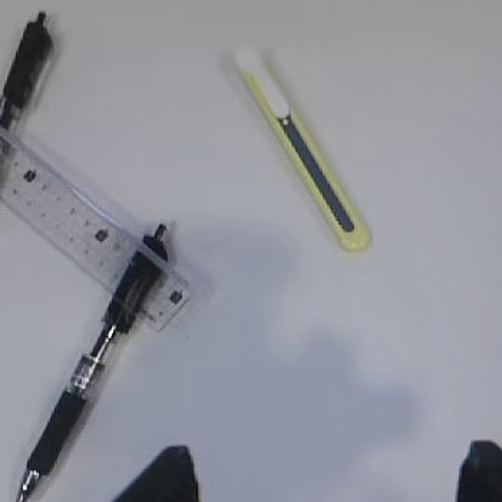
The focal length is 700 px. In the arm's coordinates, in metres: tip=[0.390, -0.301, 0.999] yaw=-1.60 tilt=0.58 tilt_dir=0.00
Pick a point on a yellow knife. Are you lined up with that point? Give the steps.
Yellow knife: at (301, 151)
Going straight down, the gripper lands at: (321, 440)
Gap right in the image ≈ -0.009 m
Gap up in the image ≈ 0.148 m
Image right, in the arm's axes = (cos(yaw), sin(yaw)) = (cos(-1.60), sin(-1.60)) = (-0.029, -1.000)
Image up, in the arm's axes = (-sin(yaw), cos(yaw)) = (1.000, -0.029)
Move = gap right * image right + gap up * image up = -0.009 * (-0.029, -1.000) + 0.148 * (1.000, -0.029) = (0.148, 0.005) m
Goal = tip + move = (0.390, -0.301) + (0.148, 0.005) = (0.538, -0.296) m
Length of the move = sqrt(0.148^2 + 0.005^2) = 0.148 m
Lined up (within 0.02 m)? 0.148 >= 0.02, so no
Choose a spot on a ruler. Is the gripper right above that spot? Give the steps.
Ruler: at (70, 215)
Going straight down, the gripper lands at: (321, 440)
Gap right in the image ≈ -0.124 m
Gap up in the image ≈ 0.111 m
Image right, in the arm's axes = (cos(yaw), sin(yaw)) = (cos(-1.60), sin(-1.60)) = (-0.029, -1.000)
Image up, in the arm's axes = (-sin(yaw), cos(yaw)) = (1.000, -0.029)
Move = gap right * image right + gap up * image up = -0.124 * (-0.029, -1.000) + 0.111 * (1.000, -0.029) = (0.115, 0.121) m
Goal = tip + move = (0.390, -0.301) + (0.115, 0.121) = (0.505, -0.180) m
Length of the move = sqrt(0.115^2 + 0.121^2) = 0.167 m
Lined up (within 0.02 m)? 0.167 >= 0.02, so no
